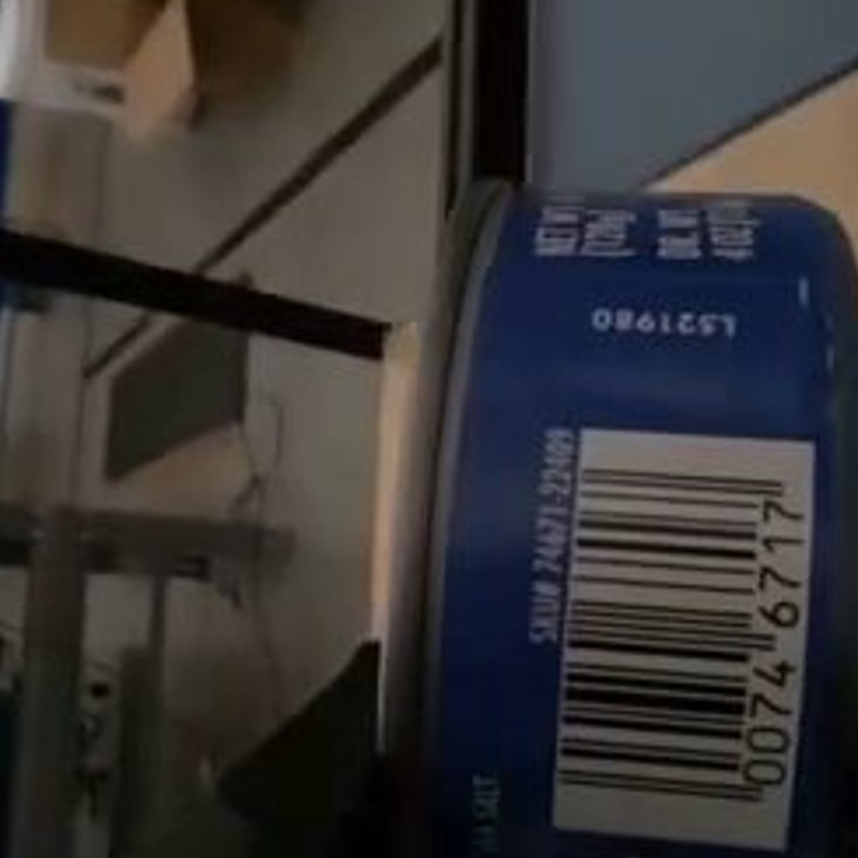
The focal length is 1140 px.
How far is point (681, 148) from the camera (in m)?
0.269
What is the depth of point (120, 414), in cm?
374.1
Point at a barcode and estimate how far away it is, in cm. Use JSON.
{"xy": [684, 625], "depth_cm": 7.6}
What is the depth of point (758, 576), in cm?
7.6
